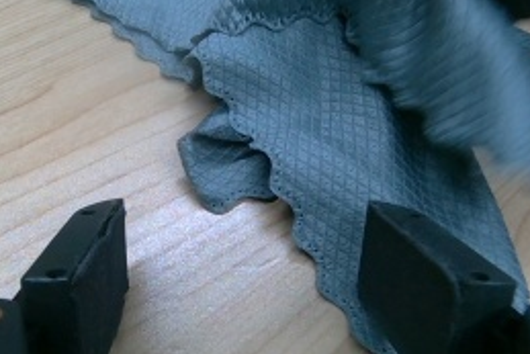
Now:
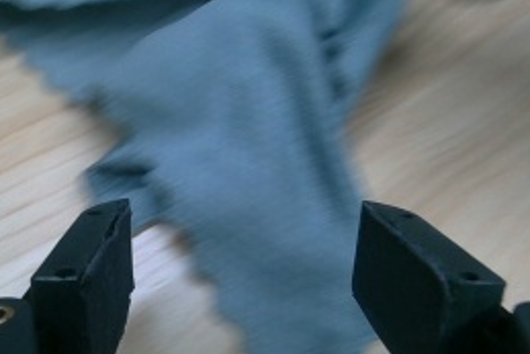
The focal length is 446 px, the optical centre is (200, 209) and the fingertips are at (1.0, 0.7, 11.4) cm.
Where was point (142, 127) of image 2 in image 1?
[240, 95]
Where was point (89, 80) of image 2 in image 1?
[181, 46]
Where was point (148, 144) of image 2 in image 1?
[247, 112]
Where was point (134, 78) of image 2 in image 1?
[230, 45]
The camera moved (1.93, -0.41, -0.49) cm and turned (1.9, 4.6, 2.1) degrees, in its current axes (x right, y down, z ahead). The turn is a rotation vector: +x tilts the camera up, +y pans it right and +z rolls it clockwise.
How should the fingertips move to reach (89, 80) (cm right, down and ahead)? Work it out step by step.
Same point in image 1: (181, 46)
Lens distortion: small
Without the rotation = (181, 46) rotated by (-1.9, -4.6, -2.1) degrees = (140, 63)
Shift in x = 140 − 89 = 51 px
Pixels from centre = 140 − 200 = -60 px
Depth = (focal length × move right − pixels from centre × move ahead) ÷ shift = (446 × 1.93 − (-60) × (-0.49)) ÷ 51 = (860.78 − 29.4) ÷ 51 = 831.38 ÷ 51 = 16.3 cm
Right of the camera = (x − centre x) × depth ÷ focal length = (89 − 200) × 16.3 ÷ 446 = -4.1 cm
Down from the camera = (y − centre y) × depth ÷ focal length = (80 − 209) × 16.3 ÷ 446 = -4.7 cm
From the fingertips = (right, down, depth) − fingertips = (-4.1, -4.7, 16.3) − (1.0, 0.7, 11.4) = (-5.1, -5.4, 4.9) cm
Between the fingers? no
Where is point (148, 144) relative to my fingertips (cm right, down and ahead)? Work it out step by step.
Same point in image 1: (247, 112)
Lens distortion: small
Without the rotation = (247, 112) rotated by (-1.9, -4.6, -2.1) degrees = (208, 127)
Shift in x = 208 − 148 = 60 px
Pixels from centre = 208 − 200 = 8 px
Depth = (focal length × move right − pixels from centre × move ahead) ÷ shift = (446 × 1.93 − 8 × (-0.49)) ÷ 60 = (860.78 − (-3.92)) ÷ 60 = 864.7 ÷ 60 = 14.4 cm
Right of the camera = (x − centre x) × depth ÷ focal length = (148 − 200) × 14.4 ÷ 446 = -1.7 cm
Down from the camera = (y − centre y) × depth ÷ focal length = (144 − 209) × 14.4 ÷ 446 = -2.1 cm
From the fingertips = (right, down, depth) − fingertips = (-1.7, -2.1, 14.4) − (1.0, 0.7, 11.4) = (-2.7, -2.8, 3.0) cm
Between the fingers? no
